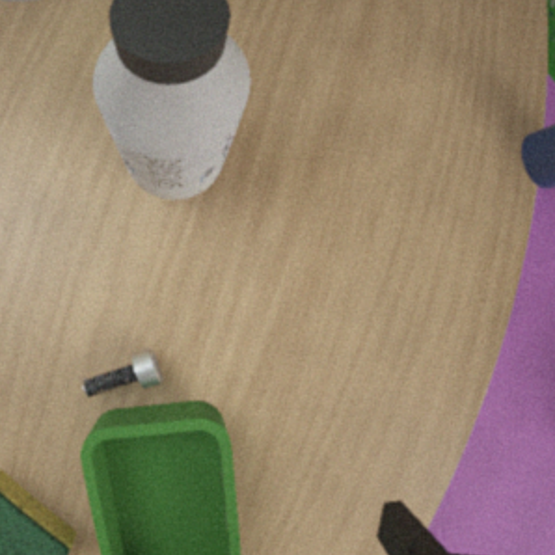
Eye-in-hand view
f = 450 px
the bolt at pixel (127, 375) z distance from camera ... 0.200 meters
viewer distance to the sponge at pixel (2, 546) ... 0.173 meters
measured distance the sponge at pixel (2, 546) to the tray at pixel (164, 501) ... 0.093 meters
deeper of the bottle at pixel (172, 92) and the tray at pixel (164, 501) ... the tray
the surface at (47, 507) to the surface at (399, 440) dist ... 0.205 meters
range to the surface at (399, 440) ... 0.246 meters
